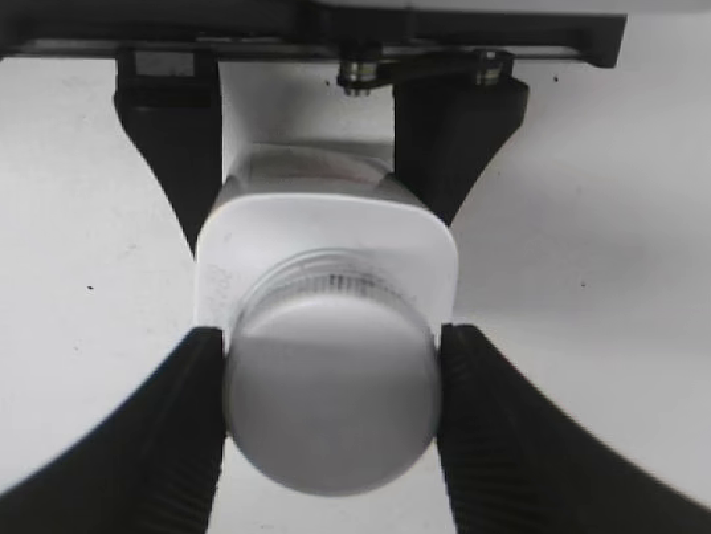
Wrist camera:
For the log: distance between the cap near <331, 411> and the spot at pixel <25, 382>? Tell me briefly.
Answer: Roughly 17.7 cm.
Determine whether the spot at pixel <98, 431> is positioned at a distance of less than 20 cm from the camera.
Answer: yes
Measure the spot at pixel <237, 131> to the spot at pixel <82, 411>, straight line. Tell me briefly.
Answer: The distance is about 12.2 cm.
